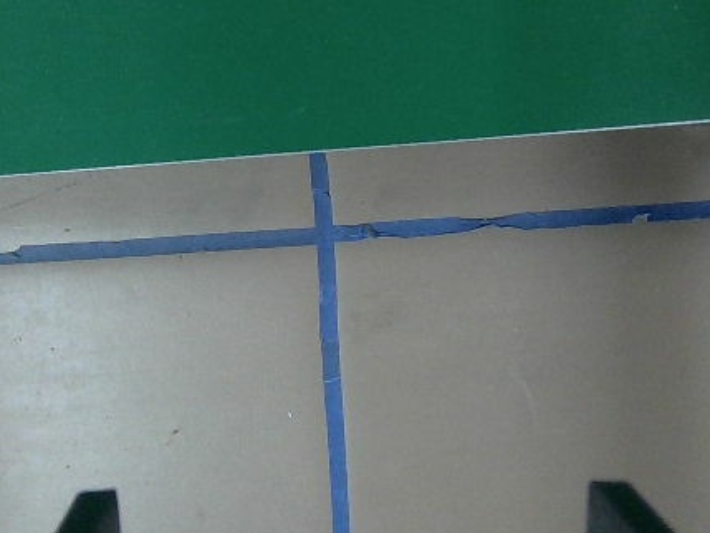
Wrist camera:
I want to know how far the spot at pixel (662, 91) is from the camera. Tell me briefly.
Seen from the camera, the spot at pixel (662, 91) lies at a depth of 14.4 inches.
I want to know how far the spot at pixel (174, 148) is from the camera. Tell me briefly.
Seen from the camera, the spot at pixel (174, 148) lies at a depth of 14.0 inches.
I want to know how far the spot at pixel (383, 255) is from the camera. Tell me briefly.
Seen from the camera, the spot at pixel (383, 255) lies at a depth of 17.4 inches.
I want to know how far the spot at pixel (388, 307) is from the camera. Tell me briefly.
Seen from the camera, the spot at pixel (388, 307) lies at a depth of 17.6 inches.
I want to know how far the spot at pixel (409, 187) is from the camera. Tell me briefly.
Seen from the camera, the spot at pixel (409, 187) lies at a depth of 17.2 inches.
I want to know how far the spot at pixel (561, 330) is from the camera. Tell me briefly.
Seen from the camera, the spot at pixel (561, 330) lies at a depth of 17.9 inches.
